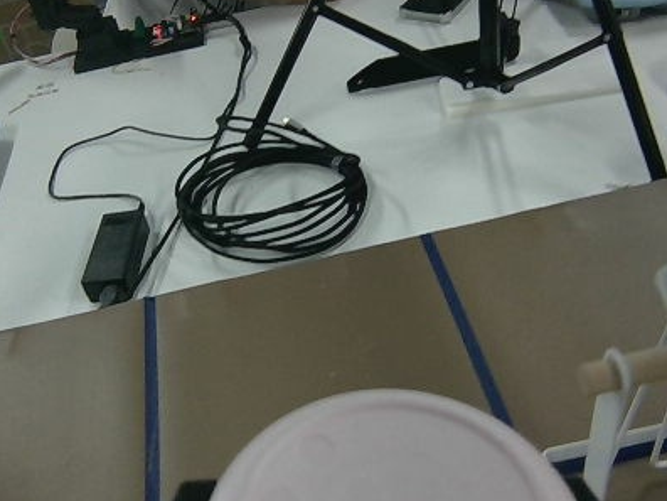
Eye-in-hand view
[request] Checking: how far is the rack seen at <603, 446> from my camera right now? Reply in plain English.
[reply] From the viewpoint of this photo, the rack seen at <603, 446> is 37.8 cm away.
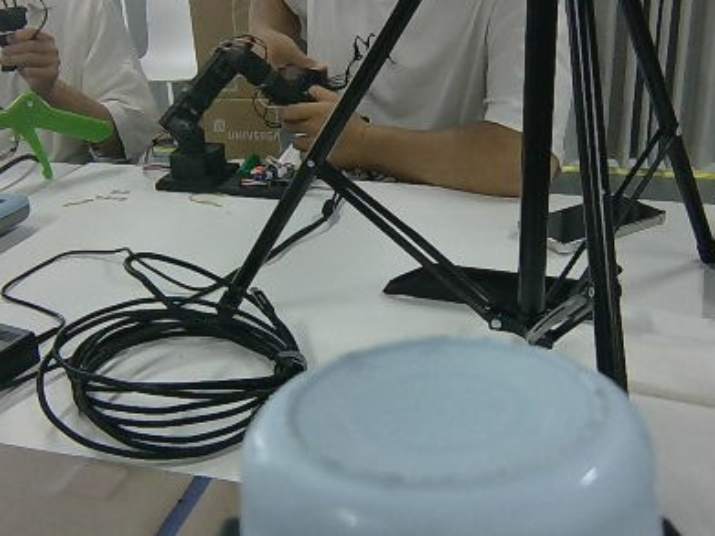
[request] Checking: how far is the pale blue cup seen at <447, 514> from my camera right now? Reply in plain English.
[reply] From the viewpoint of this photo, the pale blue cup seen at <447, 514> is 9.6 cm away.
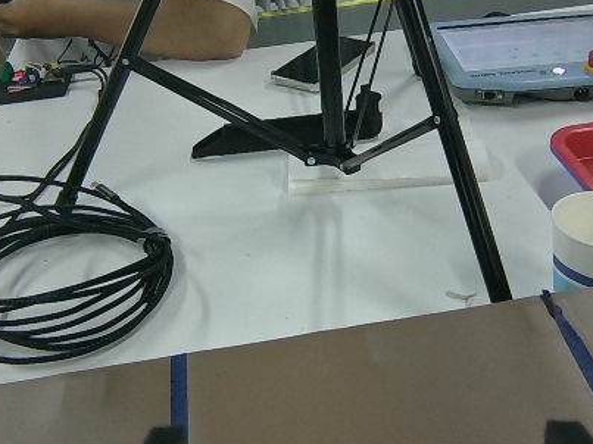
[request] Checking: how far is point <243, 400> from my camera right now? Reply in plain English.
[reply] From the viewpoint of this photo, point <243, 400> is 40.8 cm away.
